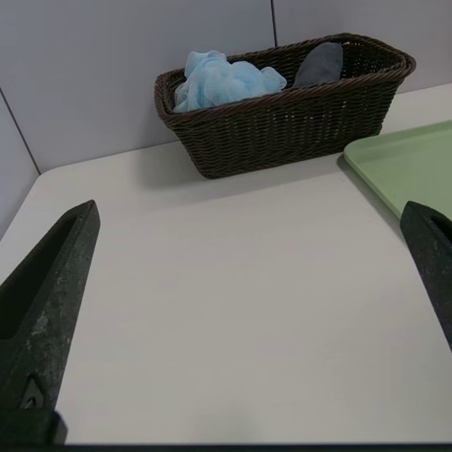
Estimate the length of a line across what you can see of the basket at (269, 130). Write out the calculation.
Physical size ~ 25.8 cm
Edge pixels: (170, 129), (403, 79)
Size in pixels = sqrt((403 - 170)**2 + (129 - 79)**2) = 238 px
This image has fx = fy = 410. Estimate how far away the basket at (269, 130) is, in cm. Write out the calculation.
Depth = focal length * physical size / size in pixels = 410 * 25.8 / 238 = 44.4 cm
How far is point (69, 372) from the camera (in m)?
0.31
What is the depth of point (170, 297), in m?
0.35
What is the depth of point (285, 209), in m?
0.43
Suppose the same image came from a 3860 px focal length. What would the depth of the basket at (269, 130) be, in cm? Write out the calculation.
Depth = focal length * physical size / size in pixels = 3860 * 25.8 / 238 = 418.4 cm
